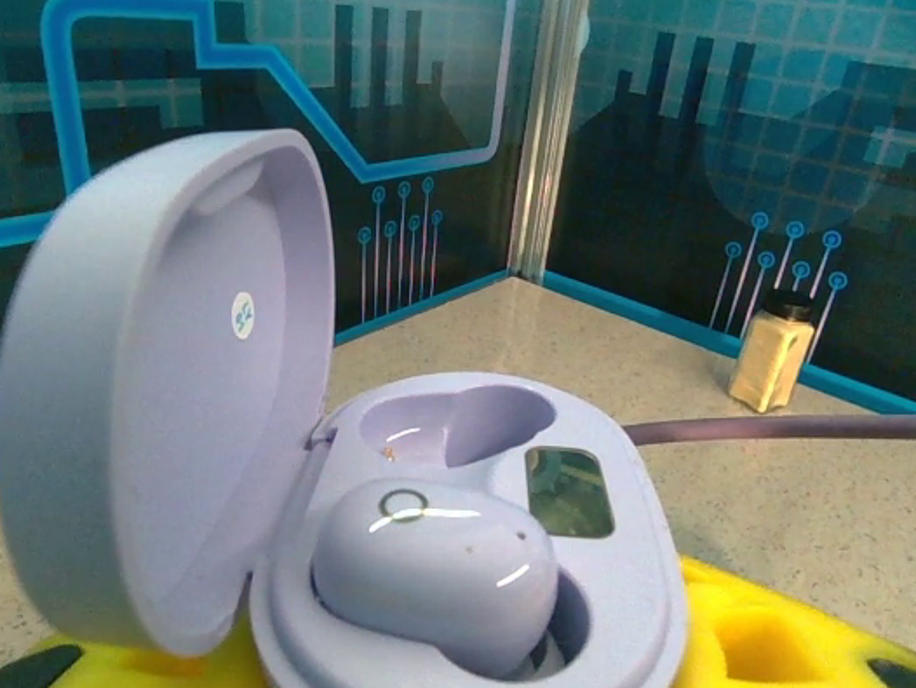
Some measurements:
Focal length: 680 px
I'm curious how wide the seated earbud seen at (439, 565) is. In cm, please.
1.3 cm
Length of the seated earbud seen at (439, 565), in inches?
0.8 in
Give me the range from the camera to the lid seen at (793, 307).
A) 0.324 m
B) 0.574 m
B
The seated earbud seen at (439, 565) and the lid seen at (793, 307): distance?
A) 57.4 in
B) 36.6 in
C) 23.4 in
C
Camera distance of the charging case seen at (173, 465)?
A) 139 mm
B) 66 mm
B
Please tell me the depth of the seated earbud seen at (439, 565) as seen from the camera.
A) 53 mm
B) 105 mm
A
